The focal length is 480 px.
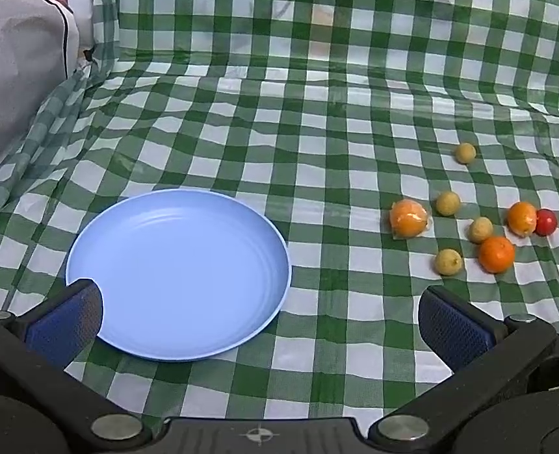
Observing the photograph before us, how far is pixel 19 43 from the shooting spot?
50.7cm

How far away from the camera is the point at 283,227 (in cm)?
49.0

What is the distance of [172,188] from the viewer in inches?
18.98

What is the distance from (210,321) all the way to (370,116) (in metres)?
0.38

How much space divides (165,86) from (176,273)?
33.5 centimetres

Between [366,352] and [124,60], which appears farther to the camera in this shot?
[124,60]

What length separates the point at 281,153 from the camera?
57.1 centimetres

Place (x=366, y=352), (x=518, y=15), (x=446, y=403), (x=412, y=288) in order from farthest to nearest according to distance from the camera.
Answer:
1. (x=518, y=15)
2. (x=412, y=288)
3. (x=366, y=352)
4. (x=446, y=403)

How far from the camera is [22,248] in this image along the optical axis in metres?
0.43

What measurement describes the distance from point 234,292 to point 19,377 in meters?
0.36

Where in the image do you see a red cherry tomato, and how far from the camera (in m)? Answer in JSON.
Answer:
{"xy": [546, 221], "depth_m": 0.495}

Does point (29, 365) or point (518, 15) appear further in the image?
point (518, 15)

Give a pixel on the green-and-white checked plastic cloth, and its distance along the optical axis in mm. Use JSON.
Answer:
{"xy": [331, 75], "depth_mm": 696}

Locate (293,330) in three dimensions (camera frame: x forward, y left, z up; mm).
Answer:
(401, -12, -86)

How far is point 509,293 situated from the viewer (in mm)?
441

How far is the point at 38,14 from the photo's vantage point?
0.53 metres

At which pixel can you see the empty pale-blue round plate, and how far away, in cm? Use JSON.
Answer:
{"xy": [201, 244], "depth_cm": 46.0}

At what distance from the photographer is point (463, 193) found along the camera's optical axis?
539 millimetres

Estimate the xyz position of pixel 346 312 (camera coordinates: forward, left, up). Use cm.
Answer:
(42.1, -5.8, -7.5)

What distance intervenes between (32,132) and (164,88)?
0.669ft
